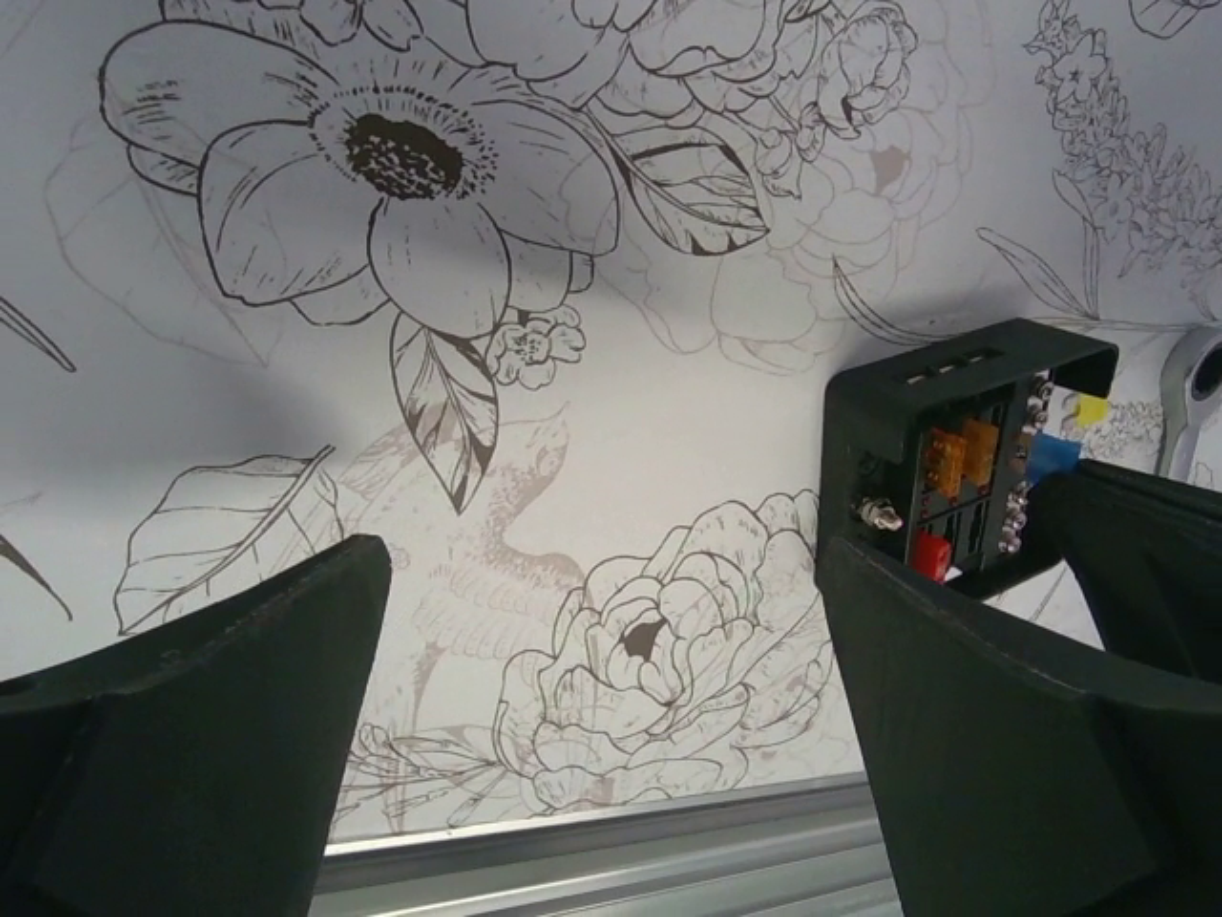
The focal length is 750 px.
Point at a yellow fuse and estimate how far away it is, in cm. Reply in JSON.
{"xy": [982, 438], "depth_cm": 21.7}
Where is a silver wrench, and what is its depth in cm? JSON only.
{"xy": [1194, 362], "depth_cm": 29.6}
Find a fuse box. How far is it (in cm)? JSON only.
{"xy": [930, 428], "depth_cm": 21.6}
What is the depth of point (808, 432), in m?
0.231
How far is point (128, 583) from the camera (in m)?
0.159
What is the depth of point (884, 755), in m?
0.116
